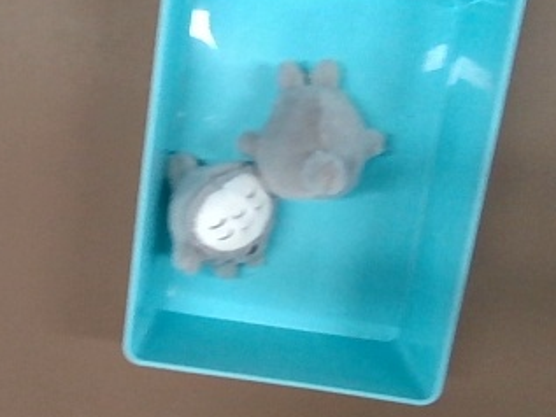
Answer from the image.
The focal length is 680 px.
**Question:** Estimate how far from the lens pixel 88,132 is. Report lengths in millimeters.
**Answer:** around 581 millimeters

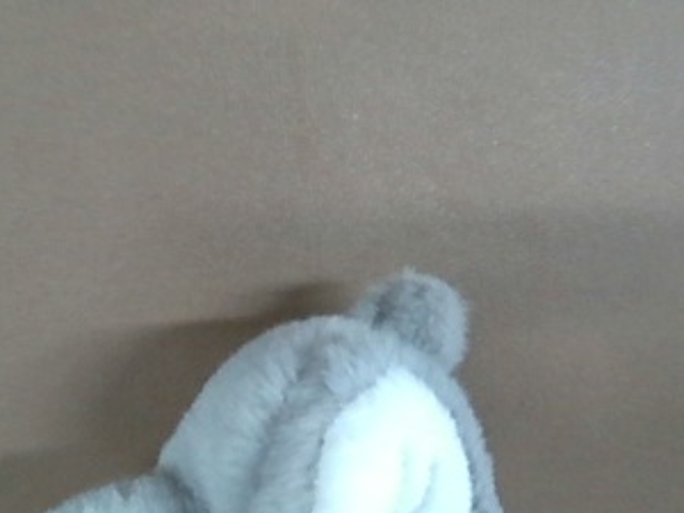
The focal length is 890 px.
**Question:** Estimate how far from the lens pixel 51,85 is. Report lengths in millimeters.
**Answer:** around 201 millimeters

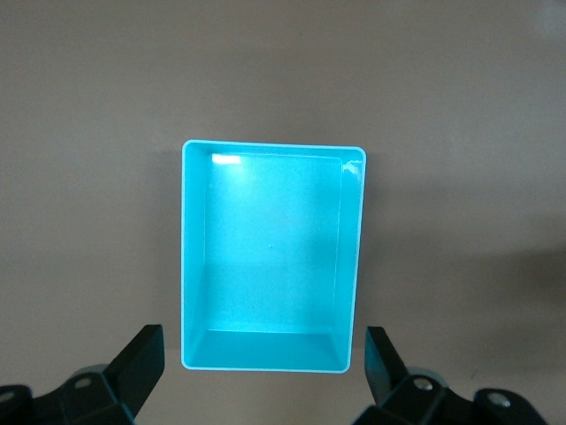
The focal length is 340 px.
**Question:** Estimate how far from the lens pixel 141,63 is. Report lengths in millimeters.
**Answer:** around 524 millimeters

